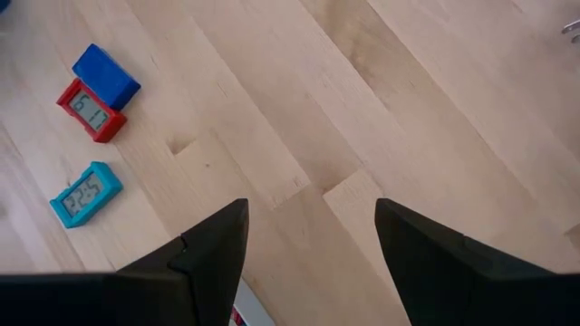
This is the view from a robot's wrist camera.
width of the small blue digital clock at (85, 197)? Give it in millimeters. approximately 36 millimeters
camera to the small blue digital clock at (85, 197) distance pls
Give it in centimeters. approximately 28.6 centimeters
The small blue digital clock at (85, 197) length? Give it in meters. approximately 0.066 meters
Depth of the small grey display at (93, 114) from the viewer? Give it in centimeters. approximately 29.2 centimeters
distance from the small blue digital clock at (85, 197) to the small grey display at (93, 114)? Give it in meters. approximately 0.083 meters
